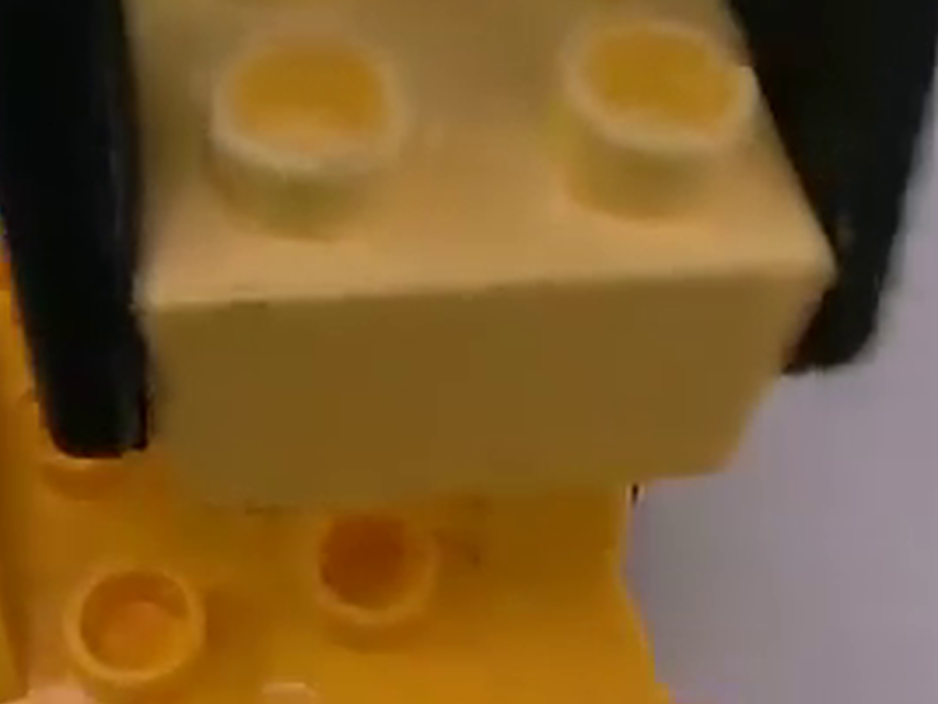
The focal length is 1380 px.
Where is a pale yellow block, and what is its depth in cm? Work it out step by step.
Pixel: (446, 232)
Edges: (150, 175), (779, 148)
Span in the image = √((779 − 150)² + (175 − 148)²) = 630 px
Actual span ≈ 3.0 cm
Depth = focal length × actual span / span in the image = 1380 × 3.0 / 630 = 6.6 cm
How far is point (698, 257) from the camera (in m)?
0.06
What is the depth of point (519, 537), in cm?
9.5
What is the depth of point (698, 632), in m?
0.12
